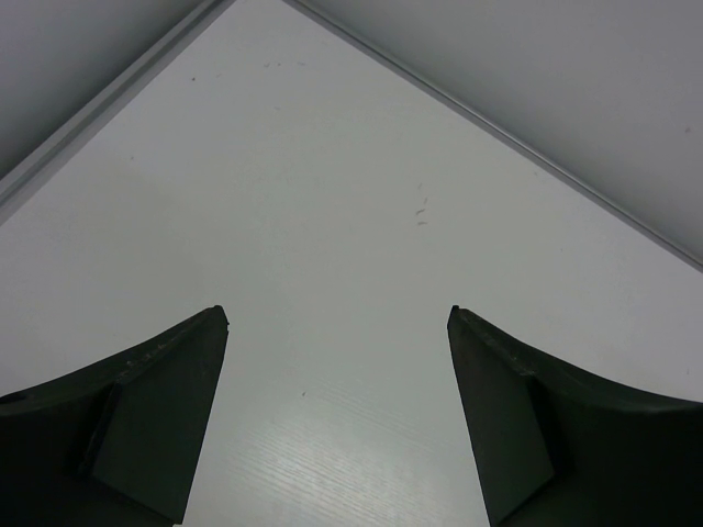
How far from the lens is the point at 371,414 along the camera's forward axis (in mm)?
418

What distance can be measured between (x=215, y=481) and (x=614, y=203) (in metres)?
0.74

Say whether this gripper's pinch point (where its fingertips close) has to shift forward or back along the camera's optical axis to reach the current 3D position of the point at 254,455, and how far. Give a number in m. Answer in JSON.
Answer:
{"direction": "forward", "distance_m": 0.218}

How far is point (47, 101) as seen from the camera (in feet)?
1.58

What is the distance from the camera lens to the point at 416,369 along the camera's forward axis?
45.6cm

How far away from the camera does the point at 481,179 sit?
2.037 ft

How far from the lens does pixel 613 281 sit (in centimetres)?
63.5

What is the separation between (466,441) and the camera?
0.44m

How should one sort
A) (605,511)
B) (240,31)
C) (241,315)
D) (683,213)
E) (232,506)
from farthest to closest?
1. (683,213)
2. (240,31)
3. (241,315)
4. (232,506)
5. (605,511)

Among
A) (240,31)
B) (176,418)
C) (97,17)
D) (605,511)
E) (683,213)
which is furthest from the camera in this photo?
(683,213)

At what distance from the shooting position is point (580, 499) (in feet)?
0.23

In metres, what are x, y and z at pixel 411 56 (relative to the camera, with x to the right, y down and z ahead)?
(0.090, -0.335, 0.692)

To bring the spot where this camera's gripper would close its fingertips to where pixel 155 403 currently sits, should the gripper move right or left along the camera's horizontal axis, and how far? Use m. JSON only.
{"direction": "left", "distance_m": 0.039}

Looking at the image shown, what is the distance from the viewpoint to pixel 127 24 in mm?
546

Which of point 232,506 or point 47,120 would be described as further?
point 47,120

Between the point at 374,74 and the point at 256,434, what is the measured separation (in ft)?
1.68

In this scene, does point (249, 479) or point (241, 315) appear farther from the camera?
point (241, 315)

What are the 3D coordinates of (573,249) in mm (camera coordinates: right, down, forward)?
(322, -21, 632)

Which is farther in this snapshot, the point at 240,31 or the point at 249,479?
the point at 240,31

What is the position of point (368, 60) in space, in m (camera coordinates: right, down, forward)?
(0.019, -0.303, 0.639)

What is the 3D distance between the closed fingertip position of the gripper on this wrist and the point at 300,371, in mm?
278

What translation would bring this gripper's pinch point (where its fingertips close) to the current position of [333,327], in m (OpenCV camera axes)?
(-0.016, 0.047, 0.292)

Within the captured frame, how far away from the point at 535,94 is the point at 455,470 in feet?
1.86

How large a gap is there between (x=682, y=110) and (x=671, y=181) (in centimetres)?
13.7

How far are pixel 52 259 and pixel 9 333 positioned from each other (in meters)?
0.07

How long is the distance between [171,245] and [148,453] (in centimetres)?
35.2

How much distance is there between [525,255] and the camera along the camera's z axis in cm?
58.8
